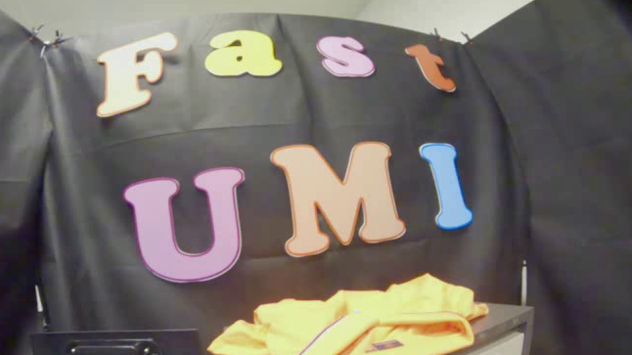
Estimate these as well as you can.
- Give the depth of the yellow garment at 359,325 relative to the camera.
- 29.6 cm
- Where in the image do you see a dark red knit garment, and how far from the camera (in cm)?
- I don't see a dark red knit garment.
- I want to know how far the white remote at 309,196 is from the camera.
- I don't see the white remote anywhere in the frame.
